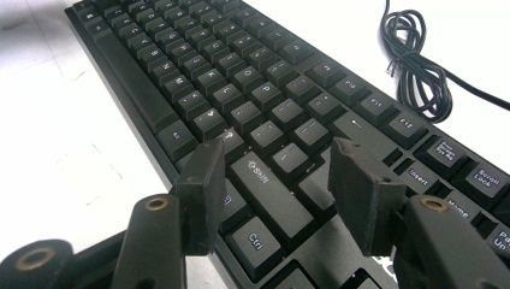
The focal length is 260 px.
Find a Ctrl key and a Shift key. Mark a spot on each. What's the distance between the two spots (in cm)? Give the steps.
Ctrl key: at (255, 247), depth: about 11.0 cm
Shift key: at (288, 219), depth: about 11.5 cm
Offset in the image plane: about 1.7 cm
Depth offset = 11.5 - 11.0 = 0.5 cm
Total distance = sqrt(offset in the image plane^2 + depth offset^2) = sqrt(1.7^2 + 0.5^2) = 1.8 cm
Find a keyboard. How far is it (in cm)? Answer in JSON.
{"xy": [213, 75], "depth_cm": 16.9}
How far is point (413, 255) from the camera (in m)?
0.06
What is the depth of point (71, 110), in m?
0.19
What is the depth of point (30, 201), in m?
0.15
